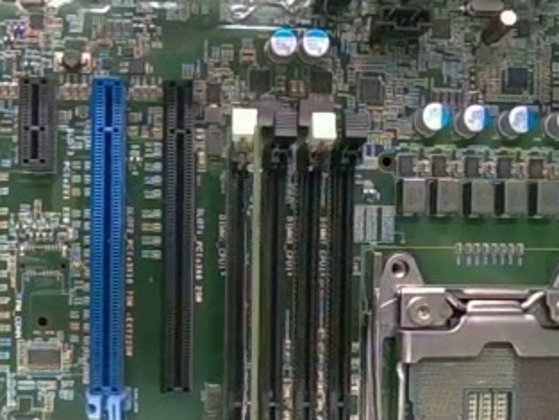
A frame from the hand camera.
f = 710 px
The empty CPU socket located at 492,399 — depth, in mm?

About 216 mm.

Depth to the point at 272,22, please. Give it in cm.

It's about 21.8 cm away.

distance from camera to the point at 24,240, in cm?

The depth is 20.2 cm.

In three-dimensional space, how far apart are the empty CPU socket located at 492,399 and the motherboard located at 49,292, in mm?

It comes to 138 mm.

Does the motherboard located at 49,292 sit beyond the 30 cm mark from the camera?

no

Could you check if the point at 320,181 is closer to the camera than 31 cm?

yes

